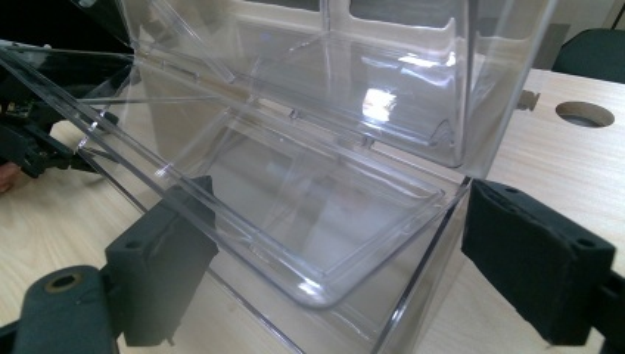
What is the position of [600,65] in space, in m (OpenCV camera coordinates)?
(0.828, -0.318, 0.914)

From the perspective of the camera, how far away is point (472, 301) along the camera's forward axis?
20.9 cm

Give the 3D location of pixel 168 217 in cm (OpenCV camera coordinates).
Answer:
(-3.4, 1.0, 7.7)

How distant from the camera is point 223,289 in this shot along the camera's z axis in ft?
0.771

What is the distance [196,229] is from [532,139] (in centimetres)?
34.7

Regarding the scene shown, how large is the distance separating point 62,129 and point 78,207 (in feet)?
0.577

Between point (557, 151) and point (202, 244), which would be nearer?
point (202, 244)

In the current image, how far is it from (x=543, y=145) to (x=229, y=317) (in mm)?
324

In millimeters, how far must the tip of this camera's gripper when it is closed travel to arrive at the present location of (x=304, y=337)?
136

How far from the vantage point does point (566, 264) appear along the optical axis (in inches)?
2.53

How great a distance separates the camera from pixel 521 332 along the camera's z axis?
0.193 meters

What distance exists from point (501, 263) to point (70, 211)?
372 millimetres

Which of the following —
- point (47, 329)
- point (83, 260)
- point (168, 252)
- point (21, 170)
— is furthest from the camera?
point (21, 170)

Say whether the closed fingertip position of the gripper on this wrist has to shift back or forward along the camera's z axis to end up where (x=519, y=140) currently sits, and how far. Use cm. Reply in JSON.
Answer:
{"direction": "forward", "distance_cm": 20.7}

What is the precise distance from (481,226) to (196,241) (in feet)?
0.255

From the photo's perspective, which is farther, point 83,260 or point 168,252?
point 83,260

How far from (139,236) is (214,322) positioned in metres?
0.175

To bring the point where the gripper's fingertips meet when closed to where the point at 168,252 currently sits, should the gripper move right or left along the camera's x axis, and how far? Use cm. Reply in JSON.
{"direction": "left", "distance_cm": 4.1}

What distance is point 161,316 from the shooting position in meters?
0.069

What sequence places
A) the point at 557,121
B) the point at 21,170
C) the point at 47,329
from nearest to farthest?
the point at 47,329 < the point at 557,121 < the point at 21,170

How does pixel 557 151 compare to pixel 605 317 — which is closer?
pixel 605 317

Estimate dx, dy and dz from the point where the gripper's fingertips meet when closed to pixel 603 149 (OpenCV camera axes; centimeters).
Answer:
(26.5, -3.2, 18.6)

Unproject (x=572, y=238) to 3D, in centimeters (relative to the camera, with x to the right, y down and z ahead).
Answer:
(5.3, 1.3, 6.5)

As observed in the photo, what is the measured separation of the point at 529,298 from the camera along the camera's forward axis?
0.074 m

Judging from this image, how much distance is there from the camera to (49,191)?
34.4 centimetres

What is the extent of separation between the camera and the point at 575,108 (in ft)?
1.189

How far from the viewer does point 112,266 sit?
64 mm
